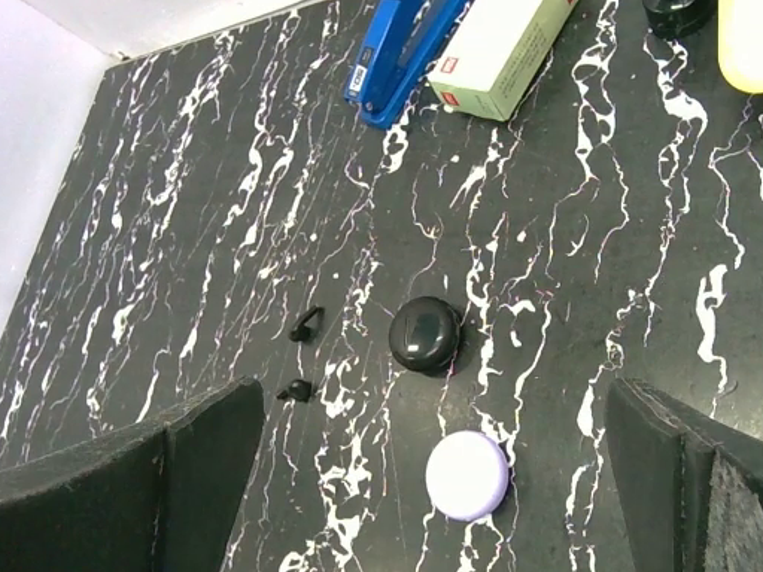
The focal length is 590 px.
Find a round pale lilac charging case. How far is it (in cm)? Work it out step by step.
Position in the image: (468, 472)
Endpoints: (467, 431), (467, 520)
Size in the image = 520 - 431 = 89 px
True size ≈ 4.8 cm
Depth = focal length * true size / size in the image = 590 * 4.8 / 89 = 31.8 cm
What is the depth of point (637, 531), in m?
0.12
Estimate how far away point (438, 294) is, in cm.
39.4
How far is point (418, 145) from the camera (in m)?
0.45
